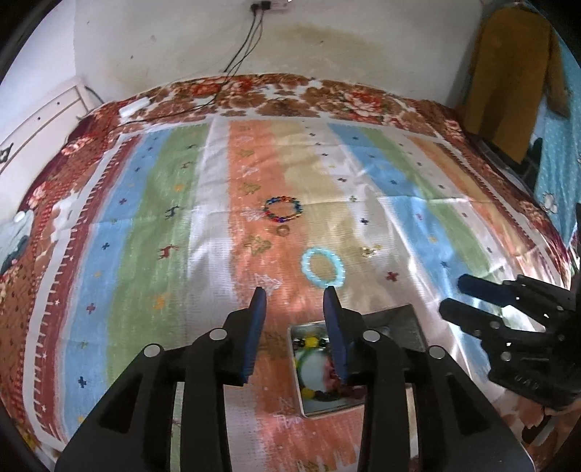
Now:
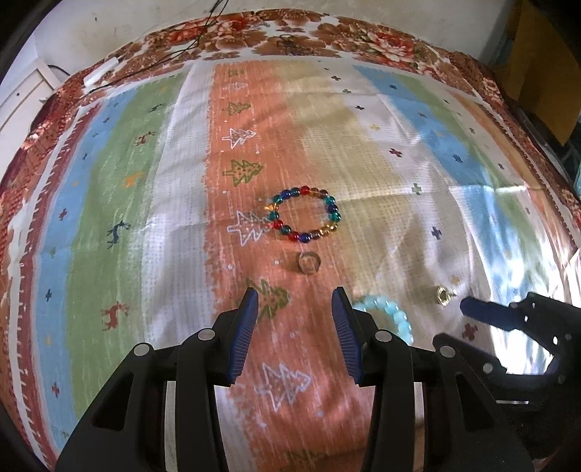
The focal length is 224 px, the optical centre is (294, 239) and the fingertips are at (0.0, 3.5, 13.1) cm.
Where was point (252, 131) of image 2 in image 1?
[255, 168]
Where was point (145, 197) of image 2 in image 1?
[190, 196]
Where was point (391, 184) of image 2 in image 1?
[335, 196]
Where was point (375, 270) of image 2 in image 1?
[321, 236]
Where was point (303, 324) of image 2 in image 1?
[279, 257]
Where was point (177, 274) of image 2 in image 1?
[211, 232]
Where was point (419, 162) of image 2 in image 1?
[359, 185]
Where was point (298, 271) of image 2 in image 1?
[277, 234]
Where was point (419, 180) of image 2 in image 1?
[356, 194]
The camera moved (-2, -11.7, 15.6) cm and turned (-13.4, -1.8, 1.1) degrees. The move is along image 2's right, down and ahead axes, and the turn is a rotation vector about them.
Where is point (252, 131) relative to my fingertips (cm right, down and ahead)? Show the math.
Same point in image 1: (255, 168)
Lens distortion: too large to triangulate
Depth by eye ~ 25.9 cm
Right of the camera ~ -5.4 cm
Down from the camera ~ -13.9 cm
Offset = (right, down, depth) - fingertips = (-5.4, -13.9, 25.9) - (0.0, 3.5, 13.1) = (-5.4, -17.4, 12.8) cm
Between the fingers? no
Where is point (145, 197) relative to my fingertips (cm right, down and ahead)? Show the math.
Same point in image 1: (190, 196)
Lens distortion: noticeable, but triangulation still works here
Without the rotation = (190, 196) rotated by (13.4, 1.8, -1.1) degrees = (190, 141)
Shift in y = 141 - 197 = -56 px
Pixels from centre = 141 - 239 = -98 px
Depth = (focal length * move down - pixels from centre * move ahead) / shift = (224 * (-11.7) - (-98) * 15.6) / (-56) = (-2620.8 - (-1528.8)) / (-56) = -1092 / (-56) = 19.5 cm
Right of the camera ~ -15.8 cm
Down from the camera ~ -4.5 cm
Offset = (right, down, depth) - fingertips = (-15.8, -4.5, 19.5) - (0.0, 3.5, 13.1) = (-15.8, -8.0, 6.4) cm
Between the fingers? no
